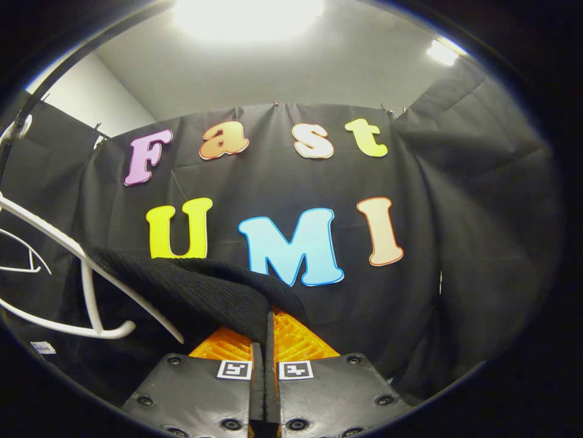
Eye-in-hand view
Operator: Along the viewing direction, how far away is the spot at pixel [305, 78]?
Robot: Around 173.9 centimeters
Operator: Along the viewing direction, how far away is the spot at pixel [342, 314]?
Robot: Around 60.8 centimeters
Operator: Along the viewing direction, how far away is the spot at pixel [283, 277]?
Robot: Around 63.4 centimeters
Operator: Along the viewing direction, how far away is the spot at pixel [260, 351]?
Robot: Around 7.4 centimeters
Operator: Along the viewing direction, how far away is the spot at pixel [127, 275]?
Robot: Around 9.1 centimeters
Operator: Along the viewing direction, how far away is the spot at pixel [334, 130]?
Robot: Around 88.2 centimeters
